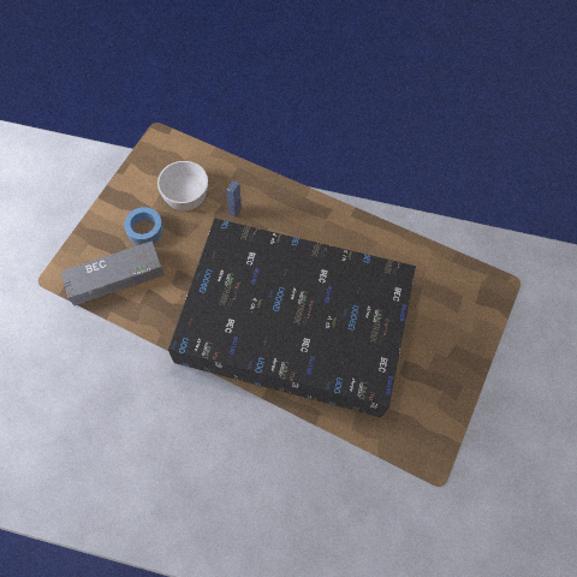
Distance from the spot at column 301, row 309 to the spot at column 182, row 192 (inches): 9.7
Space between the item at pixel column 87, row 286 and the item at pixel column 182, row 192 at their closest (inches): 2.3
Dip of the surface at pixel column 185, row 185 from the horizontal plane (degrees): 0
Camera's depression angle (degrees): 66
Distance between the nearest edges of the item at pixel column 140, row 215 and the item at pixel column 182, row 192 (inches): 0.8
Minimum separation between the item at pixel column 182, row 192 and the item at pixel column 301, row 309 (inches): 2.0
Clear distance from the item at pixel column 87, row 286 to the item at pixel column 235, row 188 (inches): 4.2
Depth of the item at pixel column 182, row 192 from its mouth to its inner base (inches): 0.9
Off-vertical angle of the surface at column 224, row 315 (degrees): 90
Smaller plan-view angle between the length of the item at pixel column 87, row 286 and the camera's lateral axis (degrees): 22
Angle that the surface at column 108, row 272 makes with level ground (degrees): 0
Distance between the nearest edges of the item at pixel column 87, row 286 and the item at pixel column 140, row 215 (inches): 0.3
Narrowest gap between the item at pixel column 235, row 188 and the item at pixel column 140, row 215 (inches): 3.5
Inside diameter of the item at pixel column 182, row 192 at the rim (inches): 2.4
